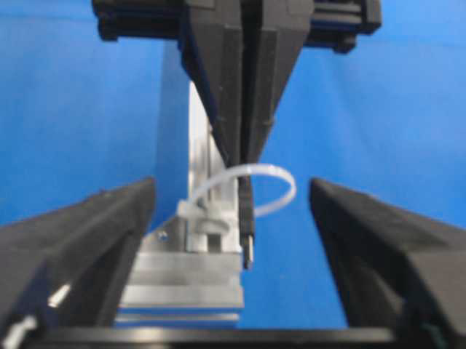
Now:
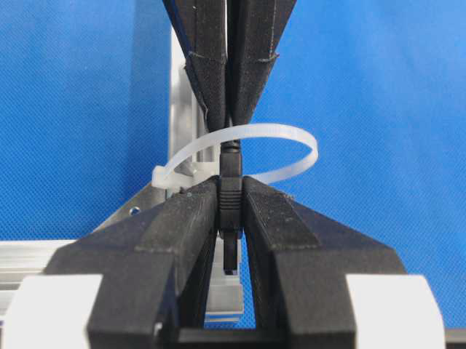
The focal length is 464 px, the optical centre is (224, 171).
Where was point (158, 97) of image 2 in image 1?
[177, 161]
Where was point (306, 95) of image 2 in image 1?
[289, 167]
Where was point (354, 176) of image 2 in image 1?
hidden
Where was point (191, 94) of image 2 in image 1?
[204, 157]
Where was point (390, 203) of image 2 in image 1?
hidden
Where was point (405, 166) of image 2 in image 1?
hidden
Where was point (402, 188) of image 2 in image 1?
hidden
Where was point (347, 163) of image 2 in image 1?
hidden
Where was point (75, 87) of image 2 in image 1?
[114, 150]
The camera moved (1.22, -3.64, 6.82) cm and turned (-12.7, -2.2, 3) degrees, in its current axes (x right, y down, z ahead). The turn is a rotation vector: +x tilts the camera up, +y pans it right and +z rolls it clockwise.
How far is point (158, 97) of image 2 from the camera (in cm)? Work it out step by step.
In image 1: (177, 161)
Lens distortion: small
Corrected for the turn = (177, 161) rotated by (12.7, 2.2, -3) degrees = (191, 58)
Parallax in y = 58 - 97 = -39 px
Pixels from centre = 58 - 171 = -113 px
Depth = (focal length × move down - pixels from centre × move ahead) / parallax = (464 × (-3.64) - (-113) × 6.82) / (-39) = (-1688.96 - (-770.66)) / (-39) = -918.3 / (-39) = 23.5 cm
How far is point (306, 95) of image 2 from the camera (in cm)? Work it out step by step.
In image 1: (289, 167)
Lens distortion: small
Corrected for the turn = (289, 167) rotated by (12.7, 2.2, -3) degrees = (306, 58)
Parallax in y = 58 - 95 = -37 px
Pixels from centre = 58 - 171 = -113 px
Depth = (focal length × move down - pixels from centre × move ahead) / parallax = (464 × (-3.64) - (-113) × 6.82) / (-37) = (-1688.96 - (-770.66)) / (-37) = -918.3 / (-37) = 24.8 cm
